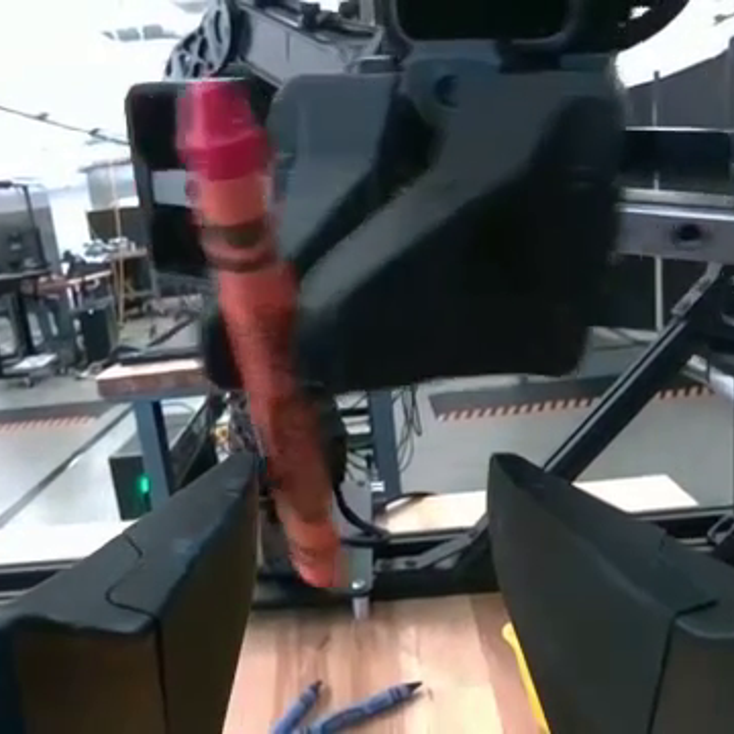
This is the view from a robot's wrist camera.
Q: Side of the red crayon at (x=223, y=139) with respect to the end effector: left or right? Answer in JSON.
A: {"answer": "left"}
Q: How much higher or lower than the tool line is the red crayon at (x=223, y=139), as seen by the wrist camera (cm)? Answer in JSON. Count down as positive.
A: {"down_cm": -5.5}
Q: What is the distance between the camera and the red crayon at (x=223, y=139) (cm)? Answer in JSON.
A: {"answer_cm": 7.4}
